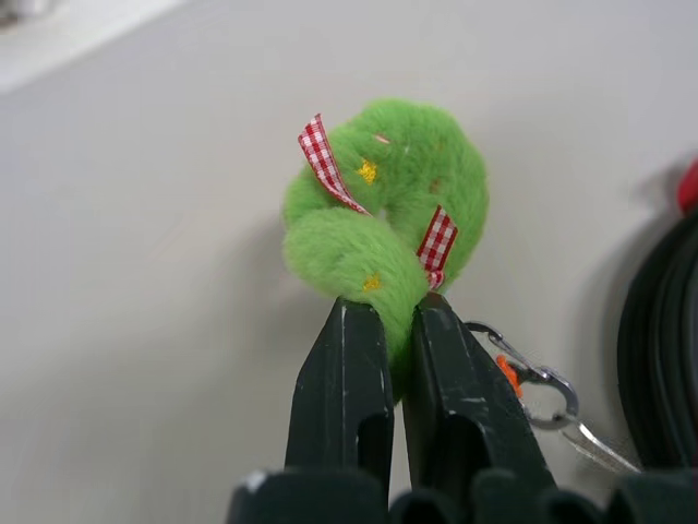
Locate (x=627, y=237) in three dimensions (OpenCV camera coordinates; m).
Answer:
(0.102, -0.010, 0.158)

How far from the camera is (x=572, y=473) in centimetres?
12.7

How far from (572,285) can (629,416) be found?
4.6 cm

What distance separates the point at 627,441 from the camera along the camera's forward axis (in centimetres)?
12.8

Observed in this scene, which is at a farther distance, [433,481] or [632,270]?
[632,270]

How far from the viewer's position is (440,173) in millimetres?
119

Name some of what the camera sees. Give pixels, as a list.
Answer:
- fuzzy green zip-pull charm [382,223]

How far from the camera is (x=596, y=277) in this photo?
6.02 inches

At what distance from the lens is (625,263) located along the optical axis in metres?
0.154

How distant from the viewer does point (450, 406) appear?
63 millimetres

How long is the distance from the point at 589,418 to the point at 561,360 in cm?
1.9

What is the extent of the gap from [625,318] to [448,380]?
10.7cm

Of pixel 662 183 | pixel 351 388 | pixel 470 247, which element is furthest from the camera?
pixel 662 183

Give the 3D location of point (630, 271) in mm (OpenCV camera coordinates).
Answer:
(100, 2, 152)

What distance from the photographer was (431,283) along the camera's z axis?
106 millimetres

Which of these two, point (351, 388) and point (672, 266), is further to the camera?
point (672, 266)

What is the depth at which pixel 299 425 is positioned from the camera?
0.063m

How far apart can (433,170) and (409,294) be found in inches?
1.93
